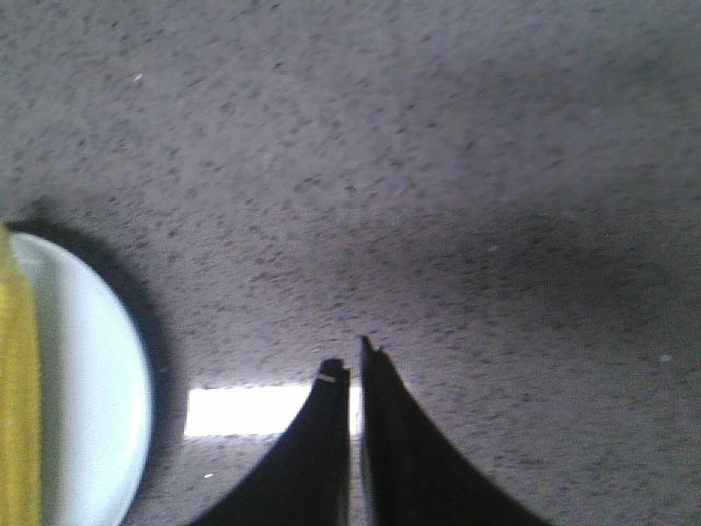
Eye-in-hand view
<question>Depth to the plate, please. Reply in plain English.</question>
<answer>The depth of the plate is 28.0 cm.</answer>
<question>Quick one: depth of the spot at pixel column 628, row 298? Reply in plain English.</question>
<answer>In camera coordinates, the spot at pixel column 628, row 298 has a depth of 25.0 cm.</answer>
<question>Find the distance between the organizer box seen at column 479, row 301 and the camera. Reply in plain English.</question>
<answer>I can't see the organizer box here.</answer>
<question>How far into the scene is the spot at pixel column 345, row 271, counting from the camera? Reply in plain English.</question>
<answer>The distance between the camera and the spot at pixel column 345, row 271 comes out to 26.8 cm.</answer>
